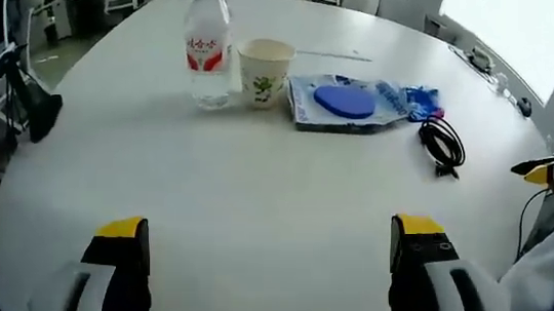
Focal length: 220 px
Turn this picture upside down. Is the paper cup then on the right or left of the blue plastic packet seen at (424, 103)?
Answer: Right
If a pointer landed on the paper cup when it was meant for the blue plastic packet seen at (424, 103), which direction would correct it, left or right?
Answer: Right
